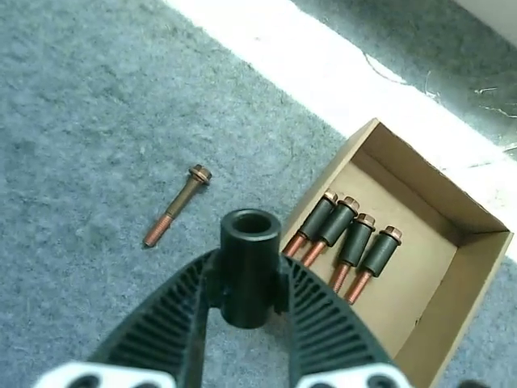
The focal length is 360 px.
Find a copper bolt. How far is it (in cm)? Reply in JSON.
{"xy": [176, 206], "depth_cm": 29.0}
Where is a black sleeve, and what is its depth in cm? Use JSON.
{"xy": [246, 243], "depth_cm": 10.4}
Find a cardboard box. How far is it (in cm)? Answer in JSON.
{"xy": [416, 276], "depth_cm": 32.9}
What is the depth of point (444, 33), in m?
0.390
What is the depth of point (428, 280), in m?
0.331
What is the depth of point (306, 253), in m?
0.306
